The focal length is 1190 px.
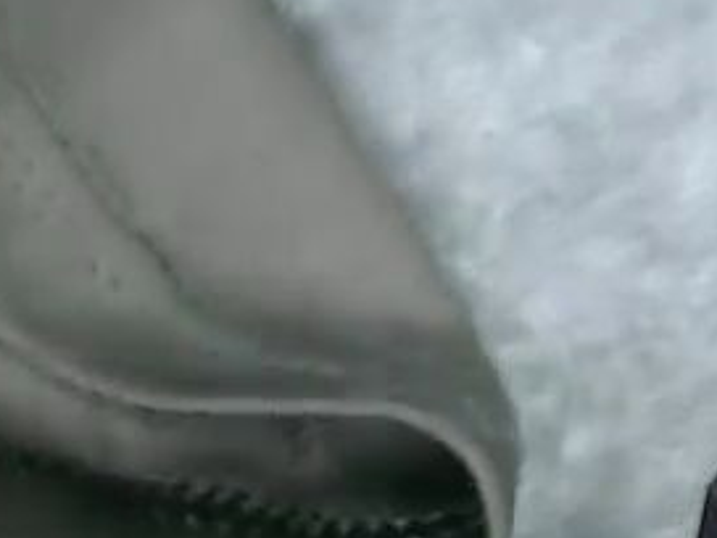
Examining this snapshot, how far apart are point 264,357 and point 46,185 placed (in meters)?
0.028

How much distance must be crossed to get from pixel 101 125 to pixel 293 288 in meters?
0.025

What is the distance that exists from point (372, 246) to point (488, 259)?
18 mm

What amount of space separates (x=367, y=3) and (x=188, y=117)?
22mm

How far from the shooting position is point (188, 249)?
11.9 centimetres

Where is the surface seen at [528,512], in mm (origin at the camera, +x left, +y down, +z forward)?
(-21, 30, 147)

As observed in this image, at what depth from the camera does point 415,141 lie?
128mm

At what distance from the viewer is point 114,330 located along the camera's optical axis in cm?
11.8

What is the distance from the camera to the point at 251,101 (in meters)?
0.116

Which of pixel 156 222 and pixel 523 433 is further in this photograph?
pixel 523 433

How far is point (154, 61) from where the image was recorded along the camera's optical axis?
0.371 feet

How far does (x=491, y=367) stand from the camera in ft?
0.446

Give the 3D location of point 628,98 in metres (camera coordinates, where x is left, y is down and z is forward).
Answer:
(-0.028, -0.018, 0.128)

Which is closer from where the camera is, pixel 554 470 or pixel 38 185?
pixel 38 185

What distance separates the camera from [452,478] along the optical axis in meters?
0.127

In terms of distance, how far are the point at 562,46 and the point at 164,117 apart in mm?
42

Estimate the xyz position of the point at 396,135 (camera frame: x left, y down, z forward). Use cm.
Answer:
(-0.4, -1.4, 12.7)

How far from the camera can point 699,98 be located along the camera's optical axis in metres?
0.129

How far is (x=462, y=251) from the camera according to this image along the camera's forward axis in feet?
0.436

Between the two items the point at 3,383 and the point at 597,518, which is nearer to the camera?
the point at 3,383

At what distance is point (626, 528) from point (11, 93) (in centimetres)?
8.9
